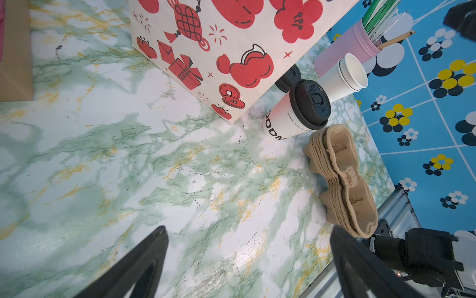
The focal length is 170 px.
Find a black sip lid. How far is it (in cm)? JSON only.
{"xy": [308, 96], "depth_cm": 26.7}
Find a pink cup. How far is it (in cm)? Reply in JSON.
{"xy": [354, 42], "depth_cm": 45.3}
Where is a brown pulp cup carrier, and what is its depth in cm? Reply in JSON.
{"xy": [331, 150], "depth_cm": 32.6}
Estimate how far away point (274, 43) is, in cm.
17.0
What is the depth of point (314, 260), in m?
0.330
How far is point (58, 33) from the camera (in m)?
0.232
